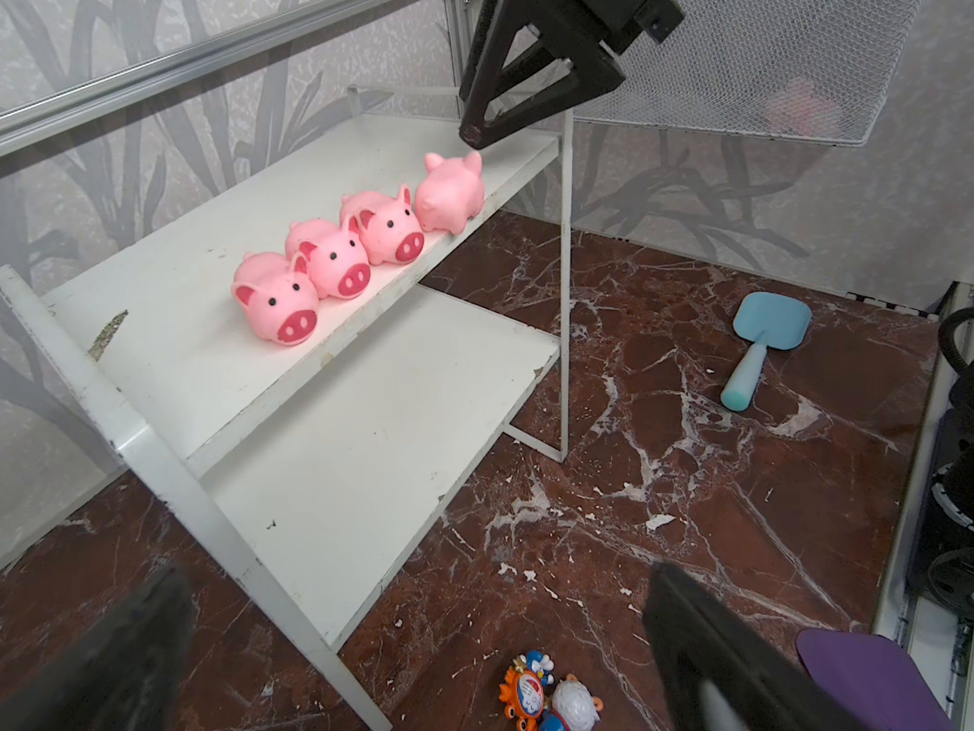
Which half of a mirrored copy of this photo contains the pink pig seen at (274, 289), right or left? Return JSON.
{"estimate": "right"}
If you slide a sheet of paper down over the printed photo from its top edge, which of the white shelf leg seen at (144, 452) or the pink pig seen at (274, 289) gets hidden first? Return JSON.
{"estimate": "the pink pig"}
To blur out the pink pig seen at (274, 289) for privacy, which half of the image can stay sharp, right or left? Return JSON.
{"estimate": "right"}
